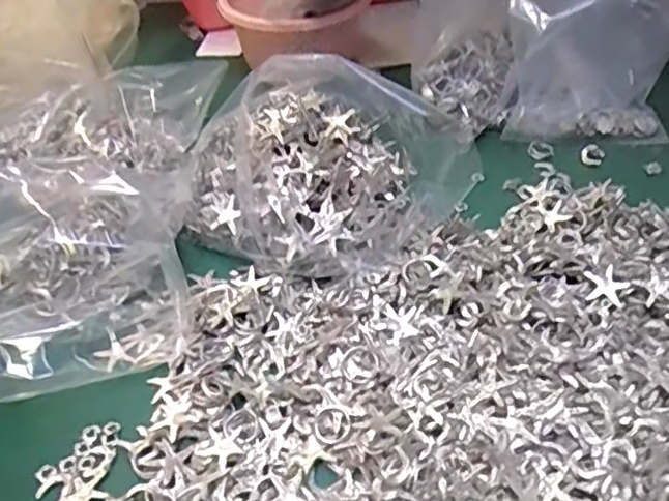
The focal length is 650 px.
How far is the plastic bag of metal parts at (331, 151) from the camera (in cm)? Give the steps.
Endpoints: (193, 164), (480, 164)
Actual size ≈ 20.3 cm
Apparent size = 480 - 193 = 287 px
Distance from the camera = focal length · actual size / apparent size = 650 · 20.3 / 287 = 46.0 cm
